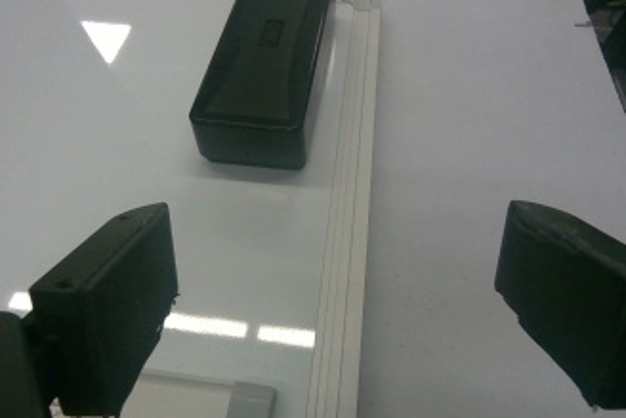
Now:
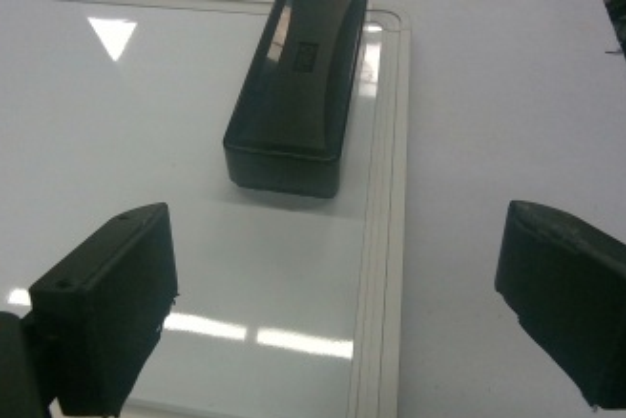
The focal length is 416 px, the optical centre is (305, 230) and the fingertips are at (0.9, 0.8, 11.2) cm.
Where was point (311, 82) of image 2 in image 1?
[276, 57]
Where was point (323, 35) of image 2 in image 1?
[289, 12]
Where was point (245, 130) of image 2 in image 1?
[211, 103]
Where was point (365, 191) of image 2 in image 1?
[332, 165]
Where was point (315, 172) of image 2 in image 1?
[281, 143]
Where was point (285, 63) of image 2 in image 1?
[251, 40]
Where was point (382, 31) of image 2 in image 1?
[352, 10]
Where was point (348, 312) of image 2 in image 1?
[313, 282]
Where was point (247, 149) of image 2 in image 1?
[212, 121]
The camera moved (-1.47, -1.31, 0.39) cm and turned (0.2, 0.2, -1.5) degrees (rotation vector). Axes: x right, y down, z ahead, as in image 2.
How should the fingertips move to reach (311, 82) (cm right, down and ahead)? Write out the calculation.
Match in image 1: (276, 57)
Lens distortion: small
Without the rotation = (276, 57) rotated by (-0.2, -0.2, 1.5) degrees = (279, 58)
Disparity in x = 279 − 311 = -32 px
Pixels from centre = 279 − 305 = -26 px
Depth = (focal length × move right − pixels from centre × move ahead) / disparity = (416 × (-1.47) − (-26) × 0.39) / (-32) = (-611.52 − (-10.14)) / (-32) = -601.38 / (-32) = 18.8 cm
Right of the camera = (x − centre x) × depth / focal length = (311 − 305) × 18.8 / 416 = 0.3 cm
Down from the camera = (y − centre y) × depth / focal length = (82 − 230) × 18.8 / 416 = -6.7 cm
Offset = (right, down, depth) − fingertips = (0.3, -6.7, 18.8) − (0.9, 0.8, 11.2) = (-0.6, -7.5, 7.6) cm
If I closed now, would that point be between the fingertips? no
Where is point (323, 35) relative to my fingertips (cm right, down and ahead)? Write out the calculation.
Match in image 1: (289, 12)
Lens distortion: small
Without the rotation = (289, 12) rotated by (-0.2, -0.2, 1.5) degrees = (293, 13)
Disparity in x = 293 − 323 = -30 px
Pixels from centre = 293 − 305 = -12 px
Depth = (focal length × move right − pixels from centre × move ahead) / disparity = (416 × (-1.47) − (-12) × 0.39) / (-30) = (-611.52 − (-4.68)) / (-30) = -606.84 / (-30) = 20.2 cm
Right of the camera = (x − centre x) × depth / focal length = (323 − 305) × 20.2 / 416 = 0.9 cm
Down from the camera = (y − centre y) × depth / focal length = (35 − 230) × 20.2 / 416 = -9.5 cm
Offset = (right, down, depth) − fingertips = (0.9, -9.5, 20.2) − (0.9, 0.8, 11.2) = (0.0, -10.3, 9.0) cm
If I closed now, would that point be between the fingertips? no
